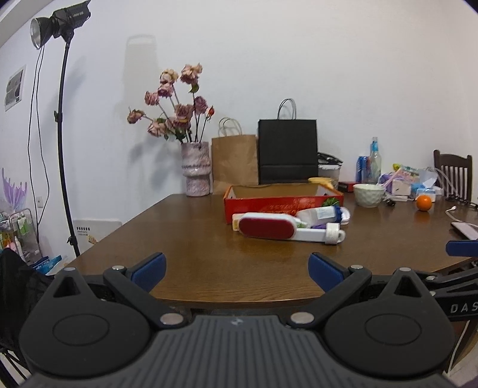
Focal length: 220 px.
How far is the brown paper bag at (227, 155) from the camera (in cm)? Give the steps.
Actual size ≈ 21.0 cm
Edge pixels: (211, 156), (256, 154)
Size in the image = √((256 - 211)² + (156 - 154)²) = 45 px
Depth = focal length × actual size / size in the image = 220 × 21.0 / 45 = 102.7 cm
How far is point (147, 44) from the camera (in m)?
0.930
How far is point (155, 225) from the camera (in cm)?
60.8
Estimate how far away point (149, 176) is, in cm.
109.4
